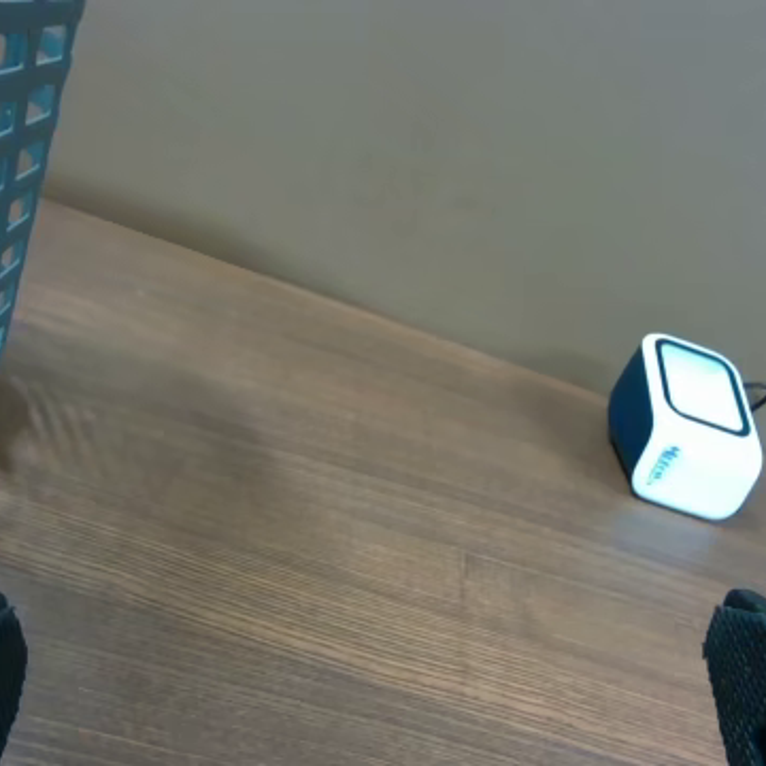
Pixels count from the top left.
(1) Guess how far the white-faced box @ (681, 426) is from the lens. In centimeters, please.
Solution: 49.3 cm
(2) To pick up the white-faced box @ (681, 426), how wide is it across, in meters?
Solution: 0.117 m
